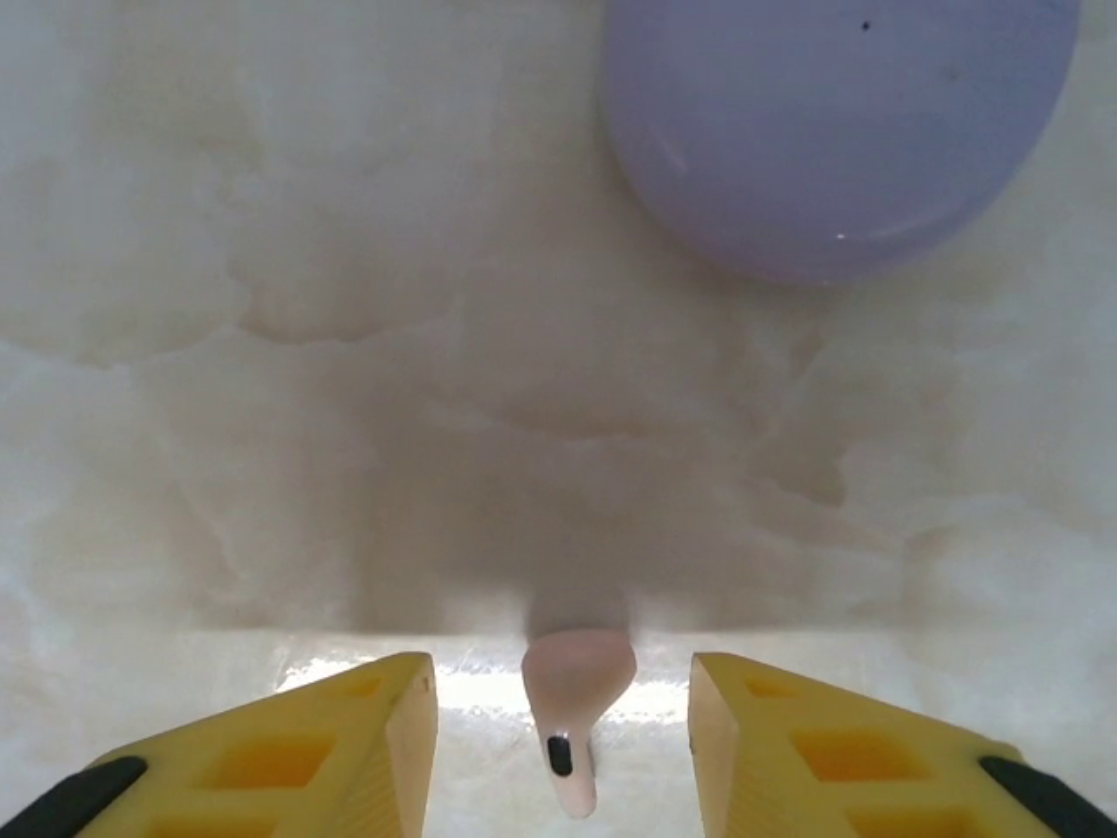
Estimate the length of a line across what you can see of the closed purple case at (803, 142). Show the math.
Physical size ≈ 4.4 cm
Edges: (611, 142), (1035, 142)
Apparent size = 1035 - 611 = 424 px
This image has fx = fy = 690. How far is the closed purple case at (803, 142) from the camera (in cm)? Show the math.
Depth = focal length × physical size / apparent size = 690 × 4.4 / 424 = 7.2 cm
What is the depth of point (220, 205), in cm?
8.9
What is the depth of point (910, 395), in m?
0.096
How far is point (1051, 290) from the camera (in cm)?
9.2
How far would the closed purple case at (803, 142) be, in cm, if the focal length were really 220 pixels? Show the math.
Depth = focal length × physical size / apparent size = 220 × 4.4 / 424 = 2.3 cm
